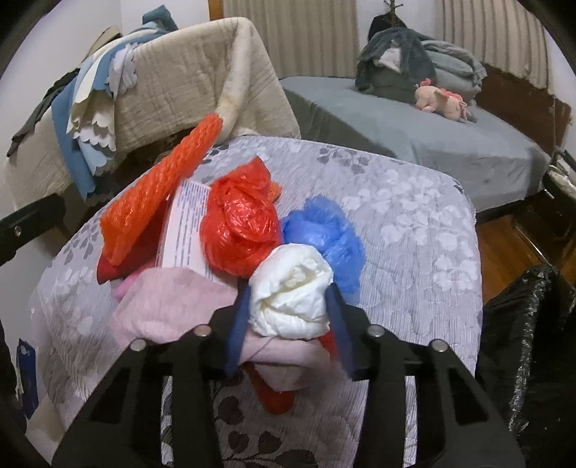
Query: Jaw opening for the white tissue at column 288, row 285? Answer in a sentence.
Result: The real-world width of the white tissue at column 288, row 285 is close to 38 millimeters.
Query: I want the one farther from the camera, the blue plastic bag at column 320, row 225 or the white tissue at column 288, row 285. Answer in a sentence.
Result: Comparing how far the blue plastic bag at column 320, row 225 and the white tissue at column 288, row 285 are from the camera, the farther is the blue plastic bag.
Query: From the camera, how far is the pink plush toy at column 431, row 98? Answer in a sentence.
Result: Along the camera's viewing axis, the pink plush toy at column 431, row 98 is 760 millimeters out.
